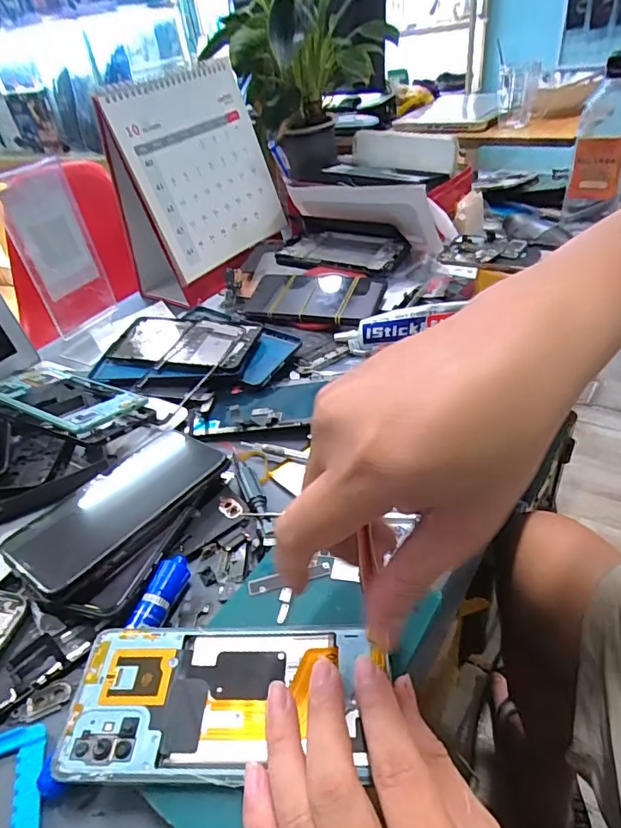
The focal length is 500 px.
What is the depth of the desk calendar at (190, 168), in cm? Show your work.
Opposite edges: (163, 73), (221, 291)
Real size parallel to the image plane ≈ 28.6 cm
Size in the image = √((221 − 163)² + (291 − 73)²) = 226 px
Depth = focal length × real size / size in the image = 500 × 28.6 / 226 = 63.3 cm
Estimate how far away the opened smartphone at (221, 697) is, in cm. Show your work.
Opposite edges: (58, 743), (366, 745)
Real size parallel to the image plane ≈ 15.4 cm
Size in the image = √((366 − 58)² + (745 − 743)²) = 308 px
Depth = focal length × real size / size in the image = 500 × 15.4 / 308 = 25.0 cm
